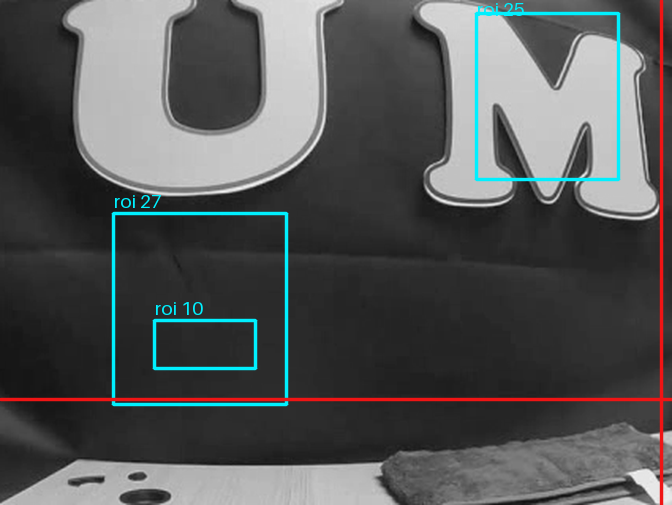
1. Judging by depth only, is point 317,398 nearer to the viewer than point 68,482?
No
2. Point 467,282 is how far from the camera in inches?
~23.1 inches
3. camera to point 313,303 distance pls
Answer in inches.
~22.1 inches
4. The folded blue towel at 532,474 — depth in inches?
~17.4 inches
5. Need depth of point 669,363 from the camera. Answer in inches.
~25.2 inches
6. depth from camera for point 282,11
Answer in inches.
~21.6 inches
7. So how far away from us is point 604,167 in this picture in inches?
~23.7 inches
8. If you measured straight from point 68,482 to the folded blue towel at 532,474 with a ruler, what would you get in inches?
~19.7 inches
